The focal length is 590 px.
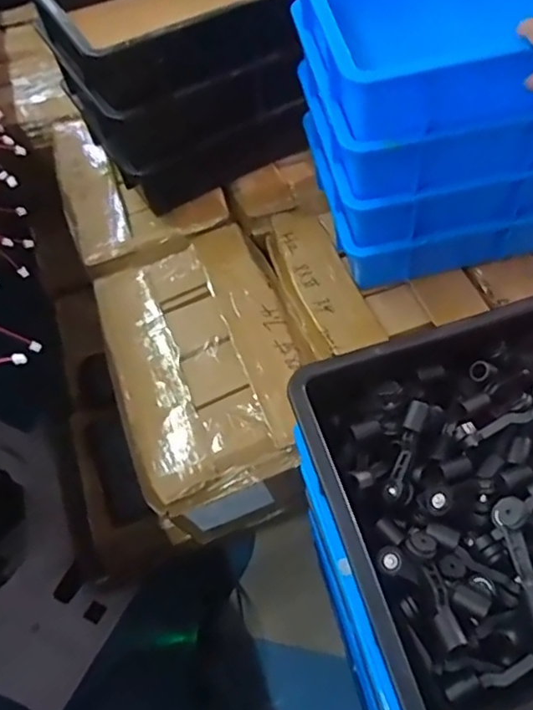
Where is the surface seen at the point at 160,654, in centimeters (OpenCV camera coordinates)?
(-17.2, 49.1, 99.6)

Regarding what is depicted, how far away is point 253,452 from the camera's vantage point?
689 mm

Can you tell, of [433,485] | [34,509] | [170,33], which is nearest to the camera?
[433,485]

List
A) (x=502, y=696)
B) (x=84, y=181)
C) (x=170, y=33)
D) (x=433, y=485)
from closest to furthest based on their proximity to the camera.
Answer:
(x=502, y=696) < (x=433, y=485) < (x=170, y=33) < (x=84, y=181)

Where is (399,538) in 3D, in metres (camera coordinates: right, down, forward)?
(0.098, 0.134, 0.426)

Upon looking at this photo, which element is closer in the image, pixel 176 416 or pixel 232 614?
pixel 176 416

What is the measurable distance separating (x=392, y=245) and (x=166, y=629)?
74.5cm

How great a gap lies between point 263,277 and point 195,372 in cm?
16.1

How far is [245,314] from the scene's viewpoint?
30.85 inches

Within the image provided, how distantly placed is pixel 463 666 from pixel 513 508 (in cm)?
11.3

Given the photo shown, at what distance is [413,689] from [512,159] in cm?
53.3

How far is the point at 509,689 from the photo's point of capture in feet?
1.213

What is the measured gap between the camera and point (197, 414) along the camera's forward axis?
2.382ft

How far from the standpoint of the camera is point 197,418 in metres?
0.722

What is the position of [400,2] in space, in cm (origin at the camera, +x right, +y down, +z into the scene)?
(15.9, -41.8, 68.7)

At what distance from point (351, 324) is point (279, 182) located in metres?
0.290

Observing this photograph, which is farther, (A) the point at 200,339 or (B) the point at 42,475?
(B) the point at 42,475

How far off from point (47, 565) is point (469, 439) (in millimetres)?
1018

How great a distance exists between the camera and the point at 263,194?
90.3 centimetres

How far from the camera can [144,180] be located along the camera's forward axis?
2.777 feet

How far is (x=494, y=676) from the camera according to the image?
1.225ft

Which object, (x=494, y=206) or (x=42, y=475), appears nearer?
(x=494, y=206)

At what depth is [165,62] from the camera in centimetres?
71.2
